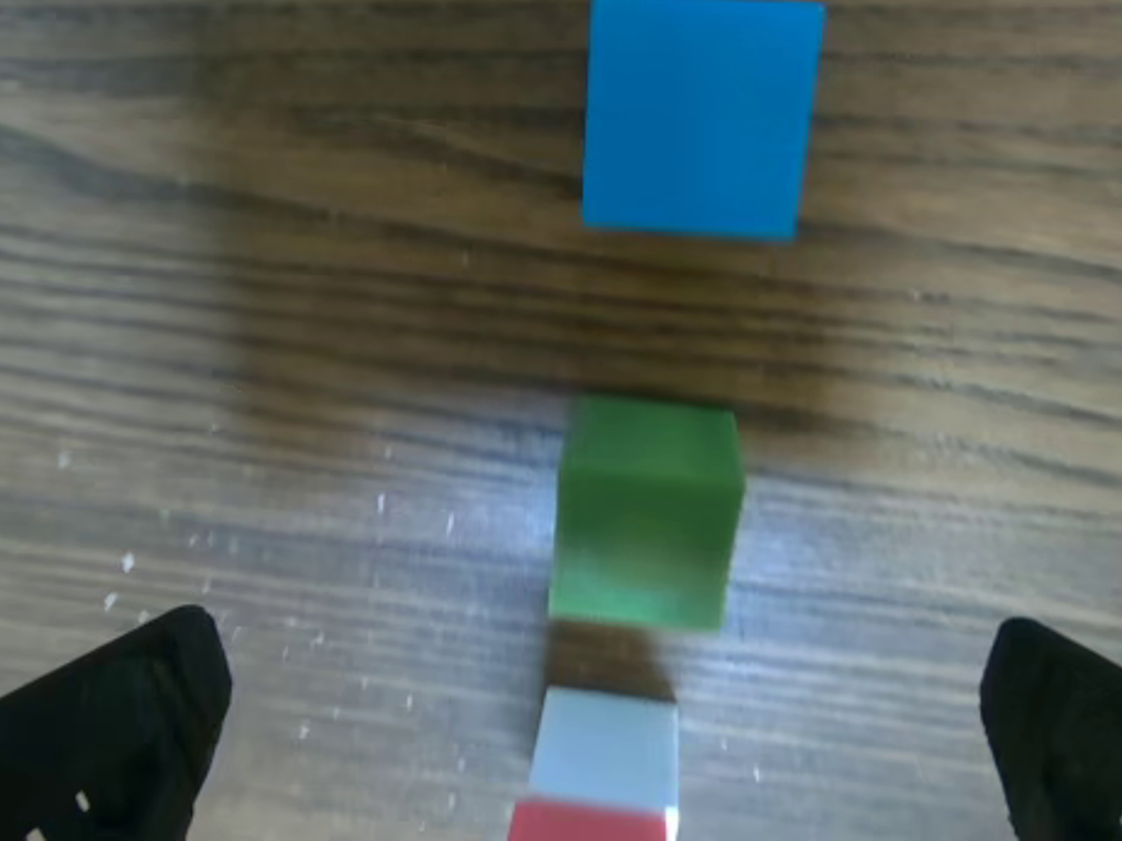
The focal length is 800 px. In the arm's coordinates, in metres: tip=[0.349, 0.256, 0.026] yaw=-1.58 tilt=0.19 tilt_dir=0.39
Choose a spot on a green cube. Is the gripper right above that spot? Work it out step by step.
Green cube: pixel (650, 513)
Spot straight below the gripper: (610, 589)
Error right in the picture ≈ 0.005 m
Error up in the picture ≈ 0.012 m
Picture right, in the arm's axes = (cos(yaw), sin(yaw)) = (cos(-1.58), sin(-1.58)) = (-0.009, -1.000)
Picture up, in the arm's axes = (-sin(yaw), cos(yaw)) = (1.000, -0.009)
Move = error right × picture right + error up × picture up = 0.005 × (-0.009, -1.000) + 0.012 × (1.000, -0.009) = (0.012, -0.005) m
Target = tip + move = (0.349, 0.256) + (0.012, -0.005) = (0.361, 0.251) m
Length of the move = √(0.012² + (-0.005)²) = 0.013 m
Lined up (within 0.02 m)? 0.013 < 0.02, so yes
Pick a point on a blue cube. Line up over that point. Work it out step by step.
Blue cube: pixel (701, 110)
Spot straight below the gripper: (610, 589)
Error right in the picture ≈ 0.008 m
Error up in the picture ≈ 0.065 m
Picture right, in the arm's axes = (cos(yaw), sin(yaw)) = (cos(-1.58), sin(-1.58)) = (-0.009, -1.000)
Picture up, in the arm's axes = (-sin(yaw), cos(yaw)) = (1.000, -0.009)
Move = error right × picture right + error up × picture up = 0.008 × (-0.009, -1.000) + 0.065 × (1.000, -0.009) = (0.065, -0.009) m
Target = tip + move = (0.349, 0.256) + (0.065, -0.009) = (0.414, 0.247) m
Length of the move = √(0.065² + (-0.009)²) = 0.066 m
Lined up before moving (within 0.02 m)? 0.066 ≥ 0.02, so no
